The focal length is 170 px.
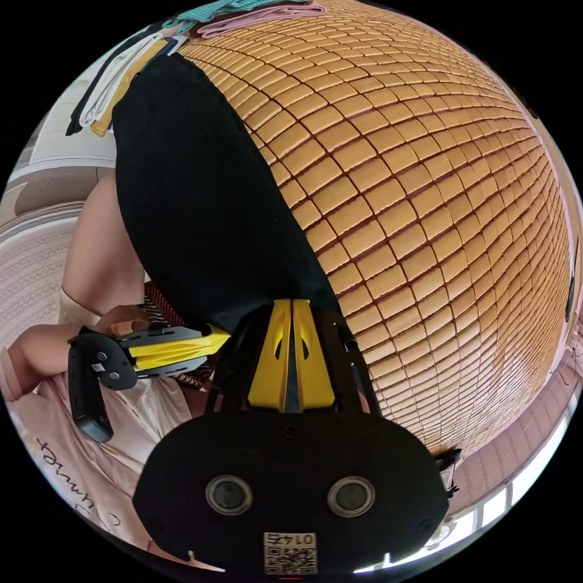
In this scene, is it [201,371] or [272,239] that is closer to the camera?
[272,239]

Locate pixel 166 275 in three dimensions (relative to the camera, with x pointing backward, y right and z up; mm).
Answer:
(-170, -149, 27)

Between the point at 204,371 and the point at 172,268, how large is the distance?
30.6 centimetres

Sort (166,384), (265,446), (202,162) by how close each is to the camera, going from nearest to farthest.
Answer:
(265,446), (202,162), (166,384)

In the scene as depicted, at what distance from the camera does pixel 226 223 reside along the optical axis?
142 millimetres

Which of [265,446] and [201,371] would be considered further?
[201,371]

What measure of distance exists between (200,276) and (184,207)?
2.91 inches

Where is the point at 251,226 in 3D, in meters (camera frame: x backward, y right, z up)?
(-0.140, -0.035, 0.063)

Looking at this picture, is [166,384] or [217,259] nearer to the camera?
[217,259]

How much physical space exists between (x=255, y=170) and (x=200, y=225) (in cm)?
7.4

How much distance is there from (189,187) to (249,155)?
0.224 feet

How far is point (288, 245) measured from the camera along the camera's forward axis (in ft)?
0.469

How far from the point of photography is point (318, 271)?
0.148 metres

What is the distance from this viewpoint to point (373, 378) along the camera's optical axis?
177mm

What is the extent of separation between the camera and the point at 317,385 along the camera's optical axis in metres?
0.064

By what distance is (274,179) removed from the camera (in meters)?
0.126

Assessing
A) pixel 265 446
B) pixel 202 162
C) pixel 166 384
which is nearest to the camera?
pixel 265 446

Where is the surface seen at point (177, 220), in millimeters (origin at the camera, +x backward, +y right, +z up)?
(-144, -120, 81)

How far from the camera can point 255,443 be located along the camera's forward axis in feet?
0.131

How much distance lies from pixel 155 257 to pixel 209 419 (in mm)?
199

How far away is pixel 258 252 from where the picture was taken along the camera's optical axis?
148mm

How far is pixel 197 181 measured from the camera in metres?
0.128

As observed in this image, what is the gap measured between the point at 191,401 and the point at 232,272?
1.115ft
